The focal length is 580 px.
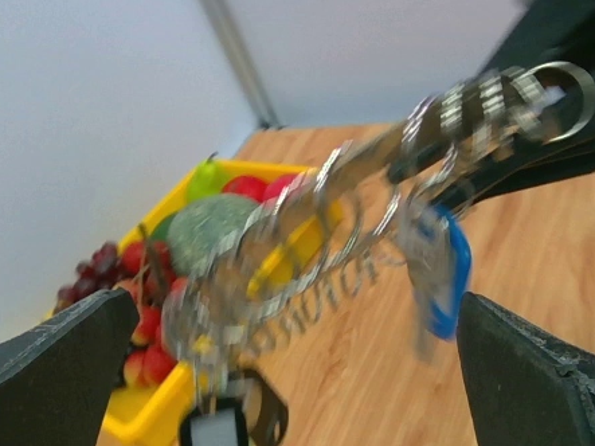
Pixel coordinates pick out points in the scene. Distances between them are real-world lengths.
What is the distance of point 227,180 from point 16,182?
26.1 centimetres

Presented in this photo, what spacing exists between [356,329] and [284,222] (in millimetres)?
448

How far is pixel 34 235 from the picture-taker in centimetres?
68.8

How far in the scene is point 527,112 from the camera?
173mm

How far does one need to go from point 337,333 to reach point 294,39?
506mm

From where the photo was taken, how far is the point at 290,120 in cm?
101.5

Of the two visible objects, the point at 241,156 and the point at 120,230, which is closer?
the point at 120,230

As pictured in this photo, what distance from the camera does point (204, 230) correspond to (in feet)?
1.954

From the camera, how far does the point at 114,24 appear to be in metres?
0.775

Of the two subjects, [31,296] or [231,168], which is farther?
[231,168]

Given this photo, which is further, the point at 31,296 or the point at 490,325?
the point at 31,296

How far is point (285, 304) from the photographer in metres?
0.147

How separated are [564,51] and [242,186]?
0.567 meters

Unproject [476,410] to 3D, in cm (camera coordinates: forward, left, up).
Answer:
(12.9, -4.0, -4.2)

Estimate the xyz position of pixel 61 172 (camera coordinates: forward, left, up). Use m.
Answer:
(0.716, 0.292, 0.062)

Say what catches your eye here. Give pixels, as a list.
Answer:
- keyring (345, 184)
- blue key (441, 269)

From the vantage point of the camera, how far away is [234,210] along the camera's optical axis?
610 mm

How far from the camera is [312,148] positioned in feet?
2.865
